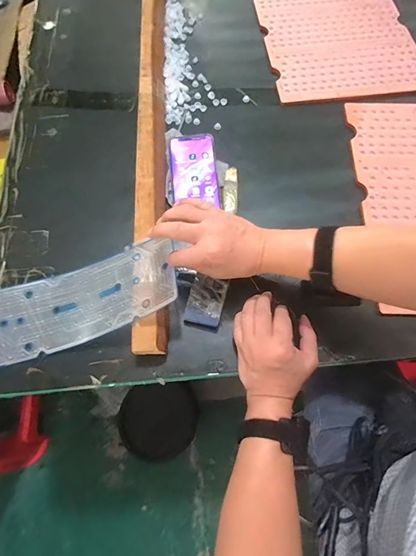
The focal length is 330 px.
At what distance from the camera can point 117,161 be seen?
0.550m

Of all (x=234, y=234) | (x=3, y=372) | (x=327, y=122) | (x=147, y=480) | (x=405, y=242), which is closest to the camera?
(x=405, y=242)

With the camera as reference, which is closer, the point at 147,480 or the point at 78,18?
the point at 78,18

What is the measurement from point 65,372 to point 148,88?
0.473 metres

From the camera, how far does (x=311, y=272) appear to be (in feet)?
1.160

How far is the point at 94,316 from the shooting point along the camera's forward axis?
17.51 inches

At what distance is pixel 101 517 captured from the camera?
107.8cm

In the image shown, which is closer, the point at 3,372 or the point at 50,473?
the point at 3,372

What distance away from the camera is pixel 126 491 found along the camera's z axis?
1101 millimetres

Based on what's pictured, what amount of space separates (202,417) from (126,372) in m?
0.752

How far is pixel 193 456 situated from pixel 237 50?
1.123 metres

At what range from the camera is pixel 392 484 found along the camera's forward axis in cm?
36.7

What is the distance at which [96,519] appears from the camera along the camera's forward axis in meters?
1.073

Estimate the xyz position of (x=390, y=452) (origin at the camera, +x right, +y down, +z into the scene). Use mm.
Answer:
(209, 197, 391)

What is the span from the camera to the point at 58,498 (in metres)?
1.077

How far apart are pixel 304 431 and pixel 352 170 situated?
1.323ft

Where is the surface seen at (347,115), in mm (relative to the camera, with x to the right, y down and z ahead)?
(248, -290, 567)

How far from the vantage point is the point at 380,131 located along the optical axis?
555 mm

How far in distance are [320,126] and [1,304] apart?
57.6 centimetres

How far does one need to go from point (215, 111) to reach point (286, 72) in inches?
6.36

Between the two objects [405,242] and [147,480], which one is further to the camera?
[147,480]

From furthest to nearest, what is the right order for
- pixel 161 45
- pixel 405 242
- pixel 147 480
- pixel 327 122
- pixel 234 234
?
1. pixel 147 480
2. pixel 161 45
3. pixel 327 122
4. pixel 234 234
5. pixel 405 242

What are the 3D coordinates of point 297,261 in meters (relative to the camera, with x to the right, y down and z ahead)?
(0.098, -0.020, 0.362)
